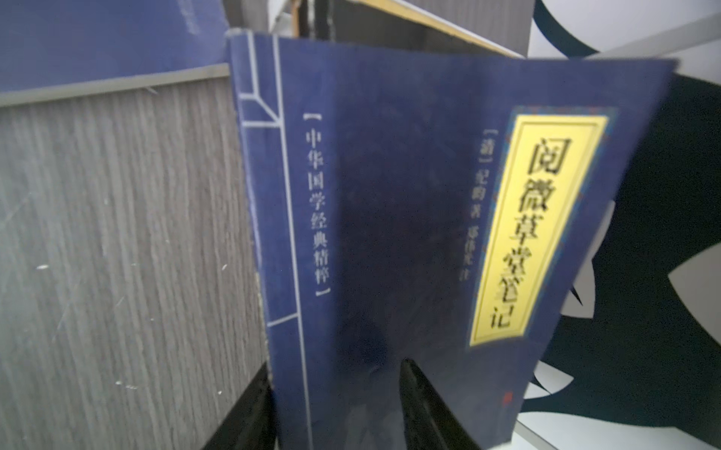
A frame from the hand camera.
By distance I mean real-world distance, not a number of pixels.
<question>Point (171,243) to point (307,208), how far?</question>
<answer>Around 85mm, point to point.</answer>
<question>Checking: how far is point (593,317) from my camera right now?</question>
<answer>About 242mm from the camera.</answer>
<question>Give me the range from the camera to point (274,206).</question>
<answer>Maybe 62mm.</answer>
<question>How far apart are point (274,206) and point (457,105) in real space, point to point?</question>
<answer>Looks like 63mm.</answer>
<question>Would point (230,320) be more than 83mm from the camera in this shot?</question>
<answer>Yes.</answer>
<question>Estimate the real-world distance between point (573,383) and point (230,320).</question>
<answer>Close to 338mm.</answer>
<question>Seen from the camera, which is farther off, point (307,208) or point (171,243)?</question>
<answer>That would be point (171,243).</answer>
<question>Does point (573,383) or point (457,105) sit farther from the camera?</question>
<answer>It's point (573,383).</answer>
